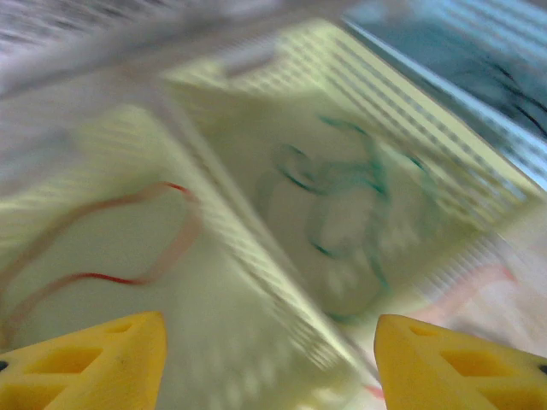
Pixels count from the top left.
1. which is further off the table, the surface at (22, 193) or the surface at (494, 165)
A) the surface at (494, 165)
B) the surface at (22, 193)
A) the surface at (494, 165)
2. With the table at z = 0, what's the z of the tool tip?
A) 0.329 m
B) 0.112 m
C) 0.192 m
C) 0.192 m
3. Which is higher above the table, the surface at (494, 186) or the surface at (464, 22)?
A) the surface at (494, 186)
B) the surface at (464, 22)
A) the surface at (494, 186)
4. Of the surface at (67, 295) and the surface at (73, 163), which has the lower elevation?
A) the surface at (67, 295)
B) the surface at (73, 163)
A) the surface at (67, 295)
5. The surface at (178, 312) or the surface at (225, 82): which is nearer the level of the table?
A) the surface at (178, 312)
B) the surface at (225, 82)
A) the surface at (178, 312)
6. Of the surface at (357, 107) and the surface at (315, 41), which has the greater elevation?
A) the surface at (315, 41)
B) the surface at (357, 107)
A) the surface at (315, 41)
